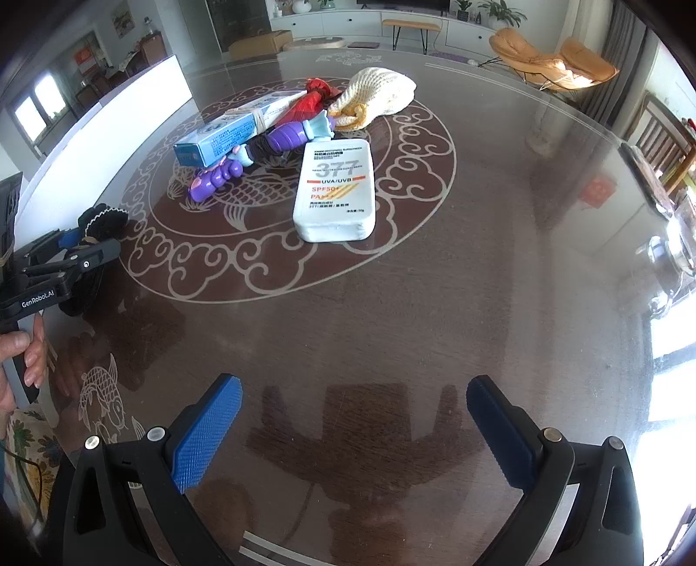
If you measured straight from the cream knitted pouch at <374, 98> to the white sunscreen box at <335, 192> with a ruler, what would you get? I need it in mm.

113

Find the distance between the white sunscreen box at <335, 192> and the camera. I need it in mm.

156

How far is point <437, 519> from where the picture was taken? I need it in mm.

97

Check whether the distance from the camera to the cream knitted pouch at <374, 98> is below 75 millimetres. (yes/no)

No

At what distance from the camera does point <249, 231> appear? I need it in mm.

169

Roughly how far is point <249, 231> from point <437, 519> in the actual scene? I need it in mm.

206

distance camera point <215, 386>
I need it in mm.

94

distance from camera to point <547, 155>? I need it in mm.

195

